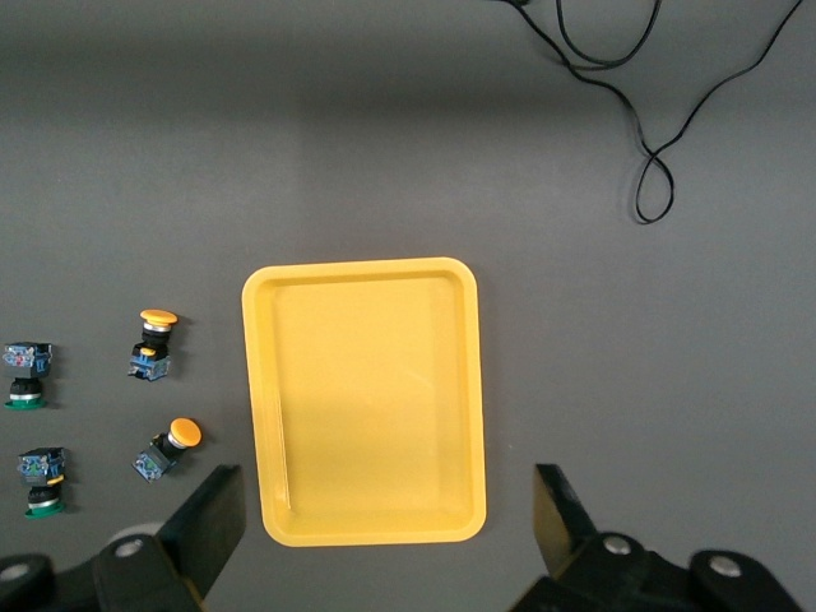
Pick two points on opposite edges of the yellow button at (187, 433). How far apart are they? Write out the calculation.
True size ≈ 4.0 cm
Edge pixels: (174, 420), (197, 443)
Size in pixels = sqrt((197 - 174)^2 + (443 - 420)^2) = 33 px
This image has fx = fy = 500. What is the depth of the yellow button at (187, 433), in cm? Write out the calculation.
Depth = focal length * true size / size in pixels = 500 * 4.0 / 33 = 60.6 cm
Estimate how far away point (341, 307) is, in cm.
58.6
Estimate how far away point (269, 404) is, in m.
0.582
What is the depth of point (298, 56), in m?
0.565
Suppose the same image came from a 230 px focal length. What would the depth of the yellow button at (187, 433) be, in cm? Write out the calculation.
Depth = focal length * true size / size in pixels = 230 * 4.0 / 33 = 27.9 cm
